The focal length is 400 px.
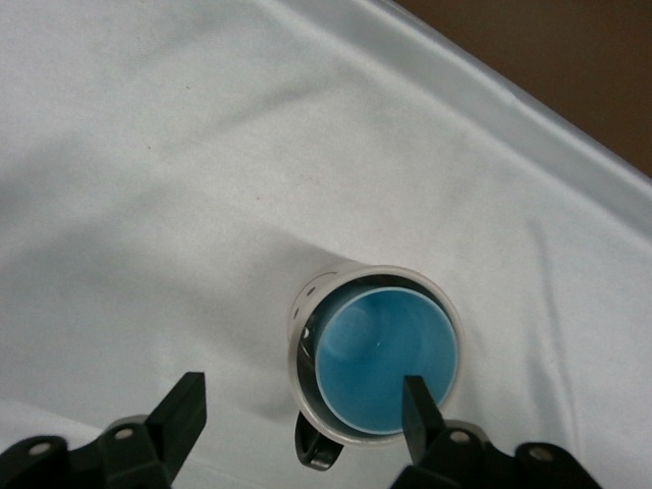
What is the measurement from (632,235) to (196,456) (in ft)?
1.241

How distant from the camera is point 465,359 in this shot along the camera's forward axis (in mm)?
303

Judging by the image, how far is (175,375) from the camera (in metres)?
0.268

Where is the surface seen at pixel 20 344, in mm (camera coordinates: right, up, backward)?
(-198, -61, -251)

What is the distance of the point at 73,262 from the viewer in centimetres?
25.4

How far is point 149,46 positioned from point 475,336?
30.9 cm

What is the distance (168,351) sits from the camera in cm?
26.6

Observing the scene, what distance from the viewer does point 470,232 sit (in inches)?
11.78

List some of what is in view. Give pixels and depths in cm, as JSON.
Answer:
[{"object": "off-white round ceramic white mug", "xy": [306, 318], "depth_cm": 19.3}]

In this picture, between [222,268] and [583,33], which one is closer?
[222,268]

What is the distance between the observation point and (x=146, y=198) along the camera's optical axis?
0.852 feet

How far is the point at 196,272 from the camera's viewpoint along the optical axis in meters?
0.267

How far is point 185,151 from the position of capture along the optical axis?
0.263 meters

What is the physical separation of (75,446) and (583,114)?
438mm

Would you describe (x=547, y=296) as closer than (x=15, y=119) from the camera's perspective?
No

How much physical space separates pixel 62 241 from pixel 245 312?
0.411 feet

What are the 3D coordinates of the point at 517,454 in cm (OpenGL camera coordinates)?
(4.8, -5.3, -10.0)
